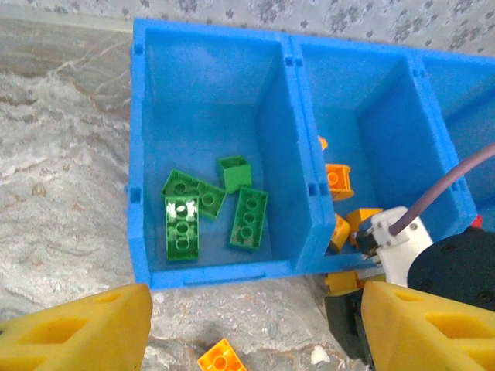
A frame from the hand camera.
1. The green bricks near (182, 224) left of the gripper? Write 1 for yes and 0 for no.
1
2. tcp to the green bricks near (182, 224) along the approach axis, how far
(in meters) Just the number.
0.185
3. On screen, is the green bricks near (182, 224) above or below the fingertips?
above
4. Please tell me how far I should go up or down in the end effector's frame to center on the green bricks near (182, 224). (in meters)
0.092 down
